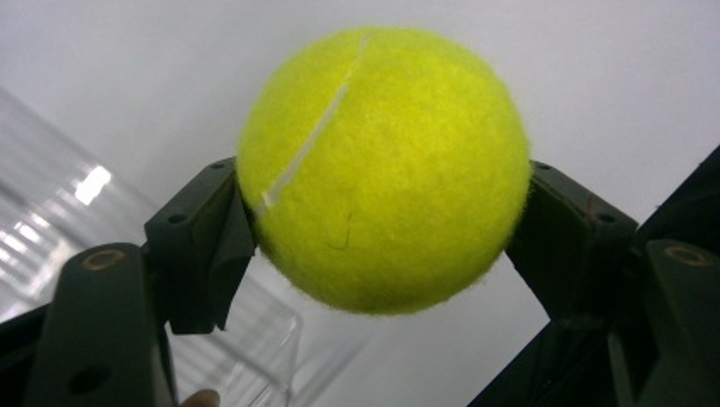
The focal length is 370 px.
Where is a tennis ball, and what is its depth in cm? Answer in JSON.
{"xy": [382, 160], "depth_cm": 6.4}
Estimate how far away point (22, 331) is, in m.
0.062
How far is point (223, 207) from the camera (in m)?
0.085
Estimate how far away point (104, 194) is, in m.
0.216
